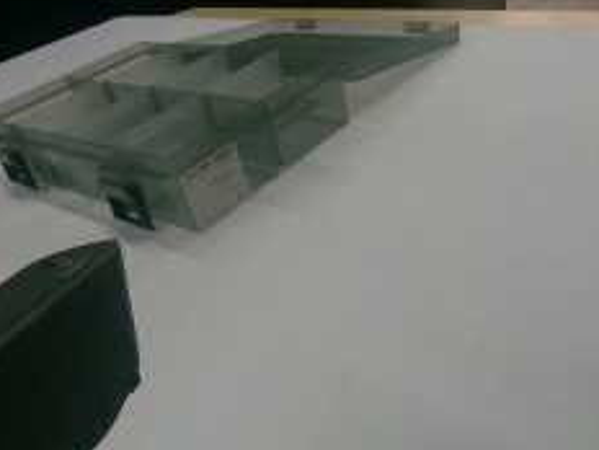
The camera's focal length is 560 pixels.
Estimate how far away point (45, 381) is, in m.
0.067
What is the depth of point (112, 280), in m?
0.082
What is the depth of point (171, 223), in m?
0.278
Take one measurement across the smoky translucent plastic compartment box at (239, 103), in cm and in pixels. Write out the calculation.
True size ≈ 28.5 cm
Opposite edges: (57, 186), (422, 21)
Apparent size = sqrt((422 - 57)^2 + (186 - 21)^2) = 401 px
